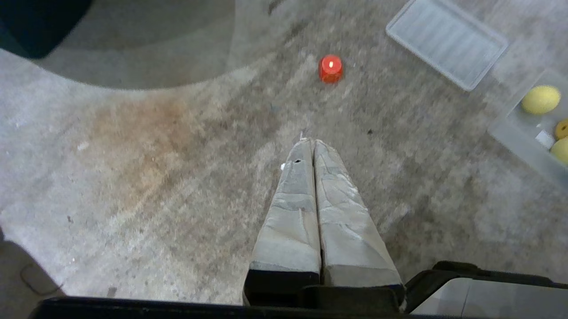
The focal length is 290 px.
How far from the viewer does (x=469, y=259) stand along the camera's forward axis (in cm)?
62.8

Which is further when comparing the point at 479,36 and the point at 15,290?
the point at 479,36

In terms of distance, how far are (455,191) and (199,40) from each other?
2.399ft

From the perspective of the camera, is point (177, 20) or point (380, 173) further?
point (177, 20)

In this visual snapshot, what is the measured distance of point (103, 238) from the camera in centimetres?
63.5

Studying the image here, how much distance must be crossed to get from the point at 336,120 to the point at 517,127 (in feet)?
1.43

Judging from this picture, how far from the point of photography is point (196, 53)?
731mm

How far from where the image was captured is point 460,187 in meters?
0.66

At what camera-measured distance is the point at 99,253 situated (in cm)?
62.8

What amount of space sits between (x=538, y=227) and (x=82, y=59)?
1.17m

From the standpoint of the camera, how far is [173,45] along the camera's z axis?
0.73 metres

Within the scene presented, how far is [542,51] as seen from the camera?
2.417ft

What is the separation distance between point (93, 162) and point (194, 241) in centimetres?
30.7

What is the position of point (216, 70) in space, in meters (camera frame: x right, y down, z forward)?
(-0.172, -0.241, 0.721)

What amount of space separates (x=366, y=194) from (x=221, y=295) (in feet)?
1.27

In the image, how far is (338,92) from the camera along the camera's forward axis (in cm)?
70.9

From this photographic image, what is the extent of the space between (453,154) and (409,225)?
0.20 m

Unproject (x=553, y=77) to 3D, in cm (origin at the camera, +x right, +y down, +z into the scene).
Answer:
(61.7, -20.3, 65.2)

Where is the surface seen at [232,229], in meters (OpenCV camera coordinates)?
(-0.116, 0.142, 0.640)

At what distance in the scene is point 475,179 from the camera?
26.18 inches
